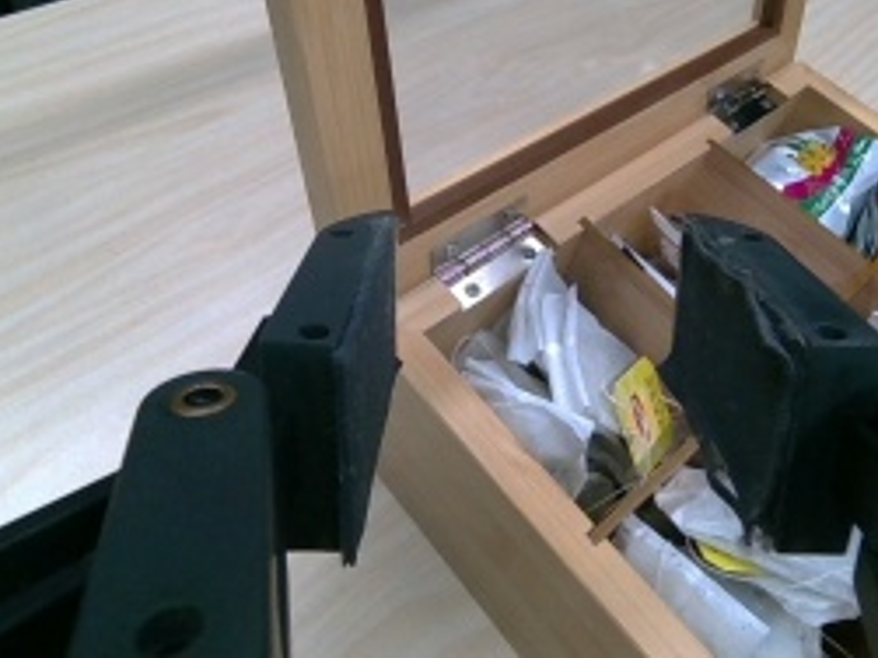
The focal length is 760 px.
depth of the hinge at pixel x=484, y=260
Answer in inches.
8.9 in
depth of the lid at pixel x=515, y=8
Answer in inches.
8.4 in
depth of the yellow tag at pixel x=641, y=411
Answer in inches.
8.6 in
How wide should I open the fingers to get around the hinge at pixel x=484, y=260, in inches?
0.7 in
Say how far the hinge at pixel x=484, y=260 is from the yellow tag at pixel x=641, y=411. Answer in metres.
0.063 m
